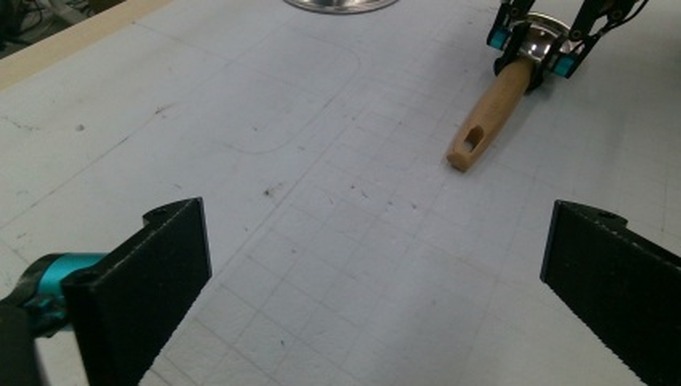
### Find the distance between the handle at 485,121 and the camera. Round it.
Estimated at 23 cm.

### Find the depth of the spot at pixel 601,97. Round it.
About 27 cm.

### Between the handle at 485,121 and the spot at pixel 601,97, what's the distance? Round it.
Around 12 cm, point to point.

